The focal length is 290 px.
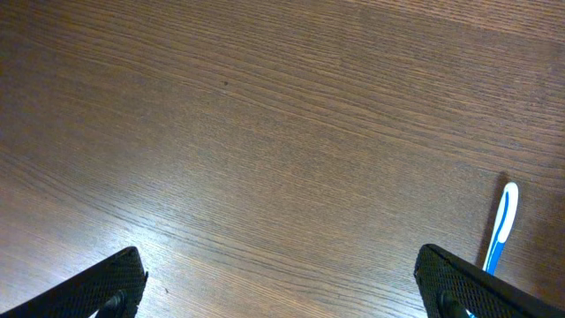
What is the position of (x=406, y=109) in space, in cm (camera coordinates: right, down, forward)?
(10.5, -4.3, 24.3)

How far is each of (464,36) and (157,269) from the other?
0.377m

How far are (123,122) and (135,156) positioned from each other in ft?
0.127

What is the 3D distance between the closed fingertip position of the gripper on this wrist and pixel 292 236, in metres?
0.192

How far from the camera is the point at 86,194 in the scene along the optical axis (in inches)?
12.98

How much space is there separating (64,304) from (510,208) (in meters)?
0.287

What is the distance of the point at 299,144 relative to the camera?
0.267 metres

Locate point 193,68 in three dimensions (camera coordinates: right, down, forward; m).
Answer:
(-0.087, -0.089, 0.278)

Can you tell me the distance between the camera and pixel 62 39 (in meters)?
0.305

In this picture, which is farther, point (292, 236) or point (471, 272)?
point (292, 236)

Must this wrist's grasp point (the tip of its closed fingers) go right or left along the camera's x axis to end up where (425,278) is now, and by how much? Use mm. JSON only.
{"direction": "right", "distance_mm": 46}

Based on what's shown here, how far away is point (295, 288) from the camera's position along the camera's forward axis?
0.953ft

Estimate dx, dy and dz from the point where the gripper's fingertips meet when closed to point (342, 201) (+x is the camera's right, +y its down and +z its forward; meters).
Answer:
(0.056, 0.005, 0.171)

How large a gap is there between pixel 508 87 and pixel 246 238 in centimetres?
26.5

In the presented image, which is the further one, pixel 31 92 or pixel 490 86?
pixel 31 92

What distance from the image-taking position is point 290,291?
0.292 metres

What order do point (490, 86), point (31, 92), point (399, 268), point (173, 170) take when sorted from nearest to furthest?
point (490, 86), point (399, 268), point (173, 170), point (31, 92)

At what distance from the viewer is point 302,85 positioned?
0.848 feet

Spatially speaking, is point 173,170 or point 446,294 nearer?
point 446,294

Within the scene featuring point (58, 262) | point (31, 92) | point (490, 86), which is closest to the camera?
point (490, 86)

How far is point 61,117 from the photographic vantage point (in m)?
0.321

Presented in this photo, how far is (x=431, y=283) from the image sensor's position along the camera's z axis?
87mm

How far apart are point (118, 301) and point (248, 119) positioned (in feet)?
0.684

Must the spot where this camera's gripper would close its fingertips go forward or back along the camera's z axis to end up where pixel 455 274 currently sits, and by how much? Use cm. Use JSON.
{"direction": "back", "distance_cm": 2.0}

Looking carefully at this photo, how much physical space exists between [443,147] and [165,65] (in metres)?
0.269

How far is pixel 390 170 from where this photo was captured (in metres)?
0.253

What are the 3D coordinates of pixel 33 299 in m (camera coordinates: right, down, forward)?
(-0.054, 0.030, 0.062)
